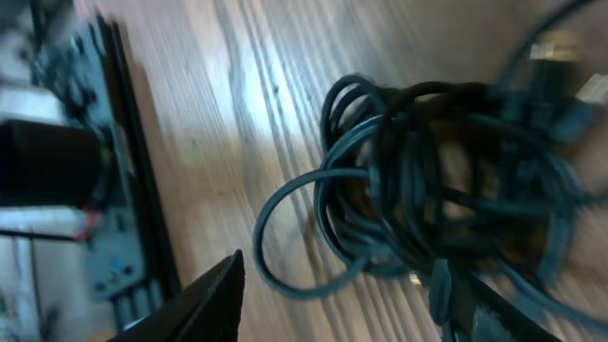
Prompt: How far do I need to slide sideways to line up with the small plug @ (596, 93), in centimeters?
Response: Right: 11.2 cm

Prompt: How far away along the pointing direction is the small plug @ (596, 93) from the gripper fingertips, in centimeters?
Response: Roughly 7.9 cm

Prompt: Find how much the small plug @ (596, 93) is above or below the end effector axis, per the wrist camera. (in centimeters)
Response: Up: 2.9 cm

